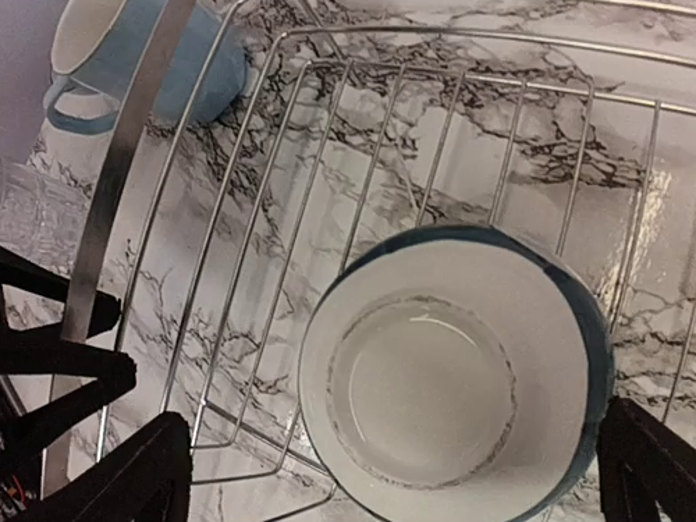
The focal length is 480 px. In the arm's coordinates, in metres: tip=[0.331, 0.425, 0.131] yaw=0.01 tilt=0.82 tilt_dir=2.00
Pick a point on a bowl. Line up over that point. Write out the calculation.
Bowl: at (458, 364)
Going straight down, the gripper lands at: (434, 420)
Offset right in the picture ≈ 0.006 m
Offset up in the picture ≈ 0.016 m
Picture right, in the arm's axes = (cos(yaw), sin(yaw)) = (cos(0.01), sin(0.01)) = (1.000, 0.010)
Picture up, in the arm's axes = (-sin(yaw), cos(yaw)) = (-0.010, 1.000)
Move = offset right · picture right + offset up · picture up = 0.006 · (1.000, 0.010) + 0.016 · (-0.010, 1.000) = (0.006, 0.016) m
New position = tip + move = (0.331, 0.425) + (0.006, 0.016) = (0.337, 0.441) m
Length of the move = √(0.006² + 0.016²) = 0.017 m
Lined up already (within 0.02 m)? 0.017 < 0.02, so yes
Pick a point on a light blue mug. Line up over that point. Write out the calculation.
Light blue mug: at (93, 70)
Going straight down, the gripper lands at: (434, 420)
Offset right in the picture ≈ -0.169 m
Offset up in the picture ≈ 0.148 m
Picture right, in the arm's axes = (cos(yaw), sin(yaw)) = (cos(0.01), sin(0.01)) = (1.000, 0.010)
Picture up, in the arm's axes = (-sin(yaw), cos(yaw)) = (-0.010, 1.000)
Move = offset right · picture right + offset up · picture up = -0.169 · (1.000, 0.010) + 0.148 · (-0.010, 1.000) = (-0.170, 0.146) m
New position = tip + move = (0.331, 0.425) + (-0.170, 0.146) = (0.161, 0.571) m
Length of the move = √((-0.170)² + 0.146²) = 0.224 m
Lined up already (within 0.02 m)? 0.224 ≥ 0.02, so no
